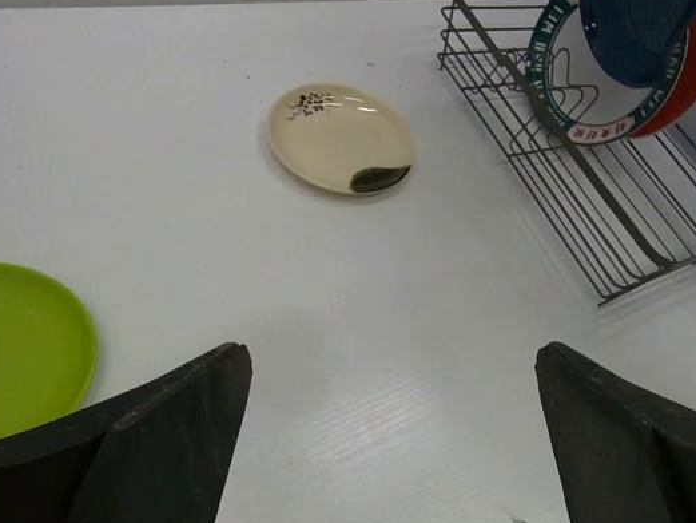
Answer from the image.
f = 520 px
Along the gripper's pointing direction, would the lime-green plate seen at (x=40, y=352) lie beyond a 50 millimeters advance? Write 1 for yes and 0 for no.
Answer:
1
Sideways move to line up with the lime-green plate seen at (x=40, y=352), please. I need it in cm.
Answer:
Just about 25 centimeters left.
